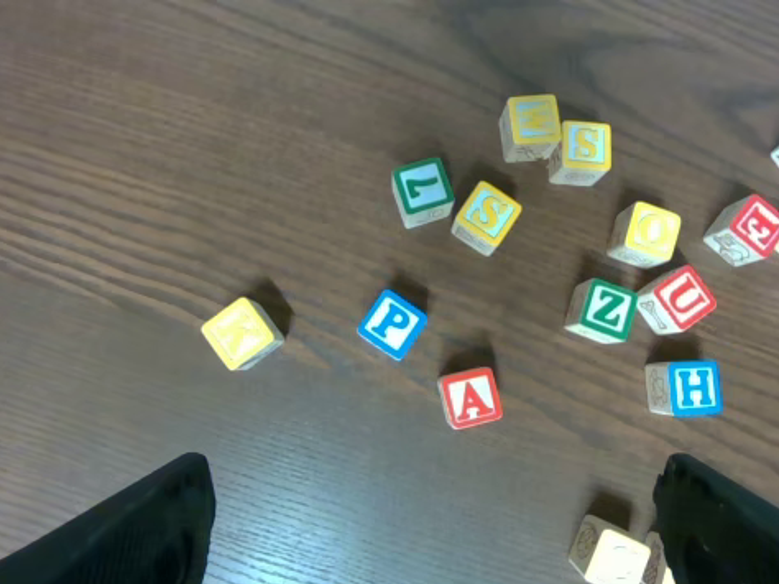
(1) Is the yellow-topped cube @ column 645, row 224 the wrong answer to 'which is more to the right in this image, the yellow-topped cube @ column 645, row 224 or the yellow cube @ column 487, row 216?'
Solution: no
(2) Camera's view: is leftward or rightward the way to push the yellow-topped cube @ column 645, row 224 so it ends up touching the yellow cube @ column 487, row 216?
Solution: leftward
